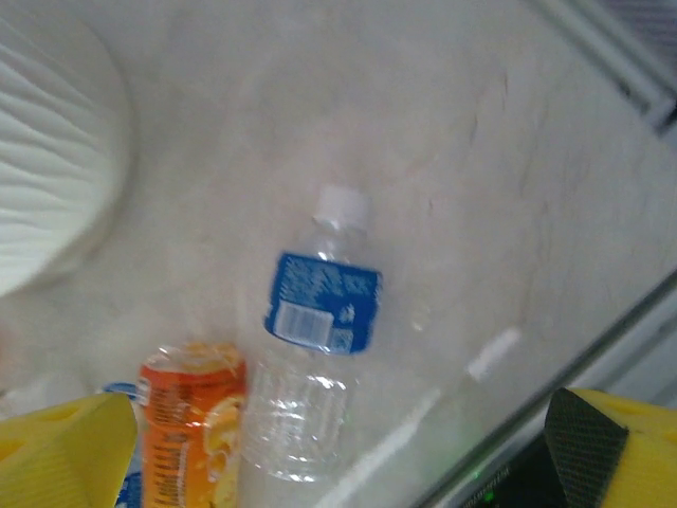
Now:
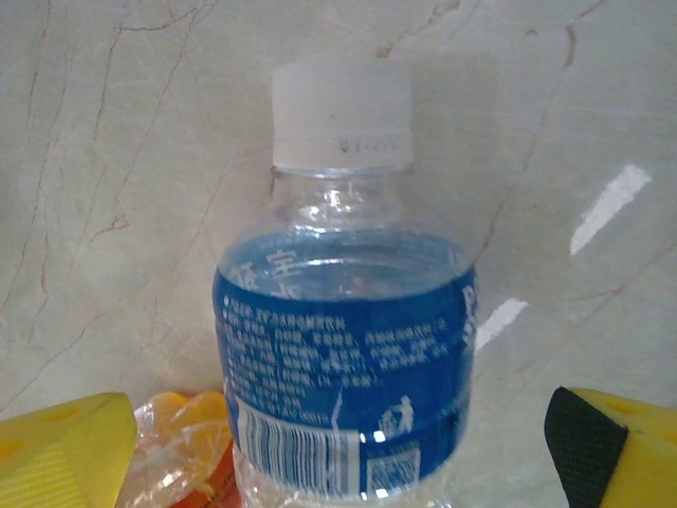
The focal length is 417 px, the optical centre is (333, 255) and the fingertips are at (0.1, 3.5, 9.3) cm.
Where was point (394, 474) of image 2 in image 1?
[341, 339]
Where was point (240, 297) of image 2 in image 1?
[296, 256]
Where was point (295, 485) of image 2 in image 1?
[300, 337]
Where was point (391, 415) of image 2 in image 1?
[345, 310]
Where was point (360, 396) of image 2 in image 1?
[337, 299]
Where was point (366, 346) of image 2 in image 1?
[343, 279]
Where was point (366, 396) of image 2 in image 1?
[339, 299]
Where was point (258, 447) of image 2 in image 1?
[287, 321]
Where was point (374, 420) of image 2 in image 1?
[339, 309]
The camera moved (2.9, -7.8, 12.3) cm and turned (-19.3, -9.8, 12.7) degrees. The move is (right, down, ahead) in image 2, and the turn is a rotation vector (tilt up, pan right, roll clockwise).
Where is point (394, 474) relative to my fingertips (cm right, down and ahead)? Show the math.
Same point in image 1: (341, 339)
Lens distortion: small
With the camera's turn undone = (341, 339) rotated by (19.3, 9.8, -12.7) degrees = (416, 186)
Shift in y = 186 - 474 = -288 px
Pixels from centre = 186 - 255 = -69 px
Depth = (focal length * move down - pixels from centre * move ahead) / shift = (417 * (-7.8) - (-69) * 12.3) / (-288) = (-3252.6 - (-848.7)) / (-288) = -2403.9 / (-288) = 8.3 cm
Right of the camera = (x - centre x) * depth / focal length = (394 - 333) * 8.3 / 417 = 1.2 cm
Down from the camera = (y - centre y) * depth / focal length = (474 - 255) * 8.3 / 417 = 4.4 cm
From the fingertips = (right, down, depth) - fingertips = (1.2, 4.4, 8.3) - (0.1, 3.5, 9.3) = (1.1, 0.9, -1.0) cm
Would closing now pinch that exact spot? yes
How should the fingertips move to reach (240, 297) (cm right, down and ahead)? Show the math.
Same point in image 1: (296, 256)
Lens distortion: small
With the camera's turn undone = (296, 256) rotated by (19.3, 9.8, -12.7) degrees = (352, 112)
Shift in y = 112 - 297 = -185 px
Pixels from centre = 112 - 255 = -143 px
Depth = (focal length * move down - pixels from centre * move ahead) / shift = (417 * (-7.8) - (-143) * 12.3) / (-185) = (-3252.6 - (-1758.9)) / (-185) = -1493.7 / (-185) = 8.1 cm
Right of the camera = (x - centre x) * depth / focal length = (240 - 333) * 8.1 / 417 = -1.8 cm
Down from the camera = (y - centre y) * depth / focal length = (297 - 255) * 8.1 / 417 = 0.8 cm
From the fingertips = (right, down, depth) - fingertips = (-1.8, 0.8, 8.1) - (0.1, 3.5, 9.3) = (-1.9, -2.7, -1.2) cm
Would closing now pinch that exact spot? no
